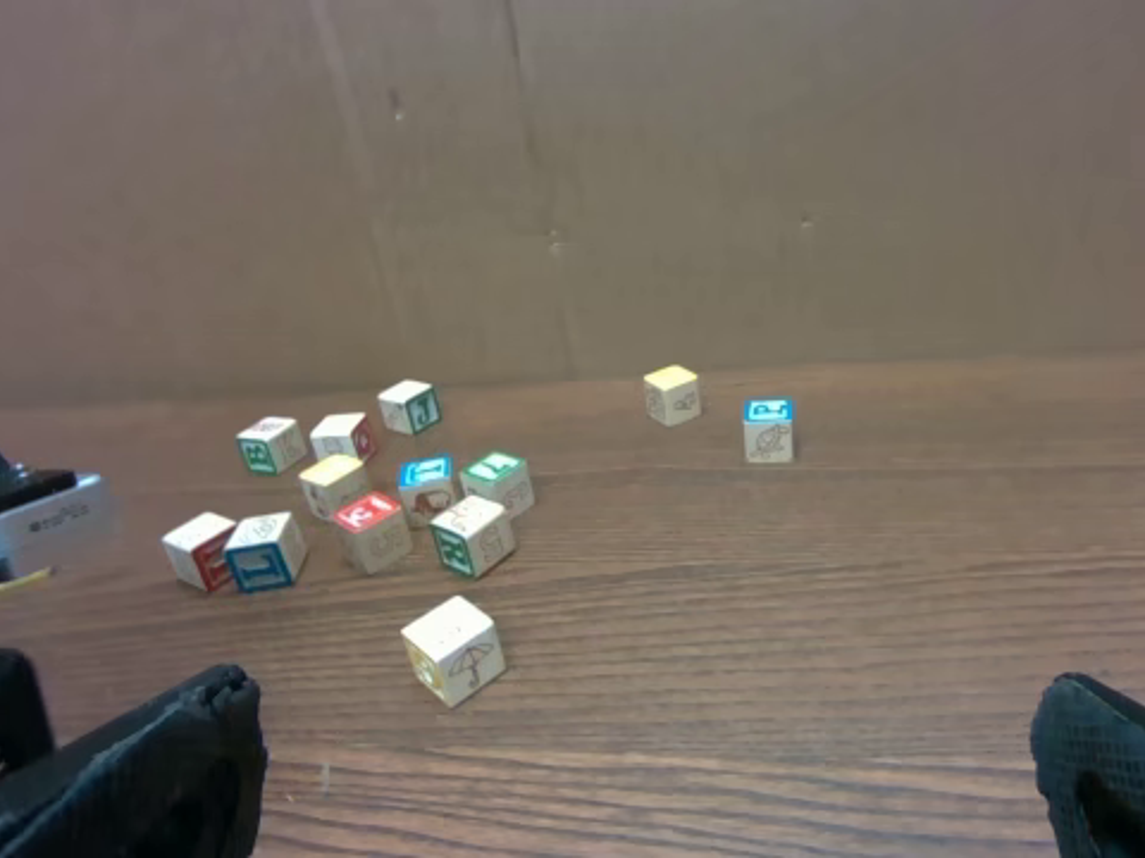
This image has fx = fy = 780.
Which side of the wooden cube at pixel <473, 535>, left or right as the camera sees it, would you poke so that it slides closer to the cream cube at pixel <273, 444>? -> Right
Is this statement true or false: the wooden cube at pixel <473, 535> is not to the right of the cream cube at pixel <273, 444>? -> False
